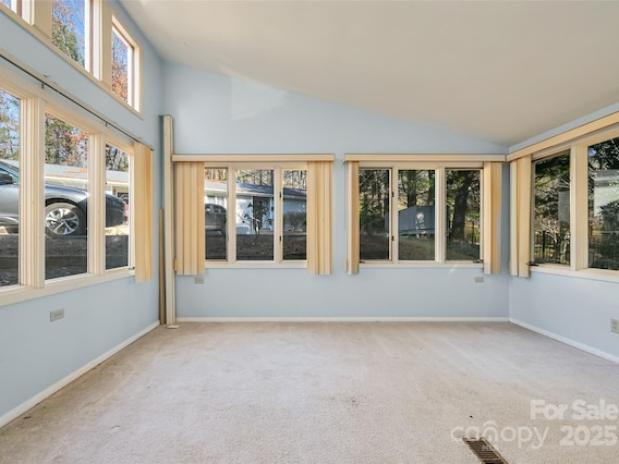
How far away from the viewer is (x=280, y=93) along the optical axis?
414 centimetres

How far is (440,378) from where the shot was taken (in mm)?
2535

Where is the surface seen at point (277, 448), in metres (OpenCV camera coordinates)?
(-0.18, 1.20, 1.66)

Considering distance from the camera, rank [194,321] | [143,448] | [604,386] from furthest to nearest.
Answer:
[194,321]
[604,386]
[143,448]

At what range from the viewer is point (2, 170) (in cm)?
190

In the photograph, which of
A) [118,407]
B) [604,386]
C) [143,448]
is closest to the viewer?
[143,448]

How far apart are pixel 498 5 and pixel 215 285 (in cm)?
399

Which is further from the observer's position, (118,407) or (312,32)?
(312,32)

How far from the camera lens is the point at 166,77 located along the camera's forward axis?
404 centimetres

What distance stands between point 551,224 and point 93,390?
499 cm

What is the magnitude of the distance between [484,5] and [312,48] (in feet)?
4.94

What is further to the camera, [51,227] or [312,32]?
[312,32]

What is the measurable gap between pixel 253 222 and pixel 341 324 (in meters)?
1.85

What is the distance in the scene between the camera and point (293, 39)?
116 inches

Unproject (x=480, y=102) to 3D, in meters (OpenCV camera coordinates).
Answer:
(1.85, -1.41, 3.38)

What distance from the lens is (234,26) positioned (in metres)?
2.96

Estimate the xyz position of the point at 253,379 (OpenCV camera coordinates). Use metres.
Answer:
(-0.47, 1.21, 2.44)

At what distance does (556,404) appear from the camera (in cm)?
219

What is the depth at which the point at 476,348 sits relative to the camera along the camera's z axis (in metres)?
3.26

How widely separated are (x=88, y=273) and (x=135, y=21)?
2872mm

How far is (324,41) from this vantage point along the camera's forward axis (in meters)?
2.90

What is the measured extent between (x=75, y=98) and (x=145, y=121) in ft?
4.17

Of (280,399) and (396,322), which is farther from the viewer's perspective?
(396,322)
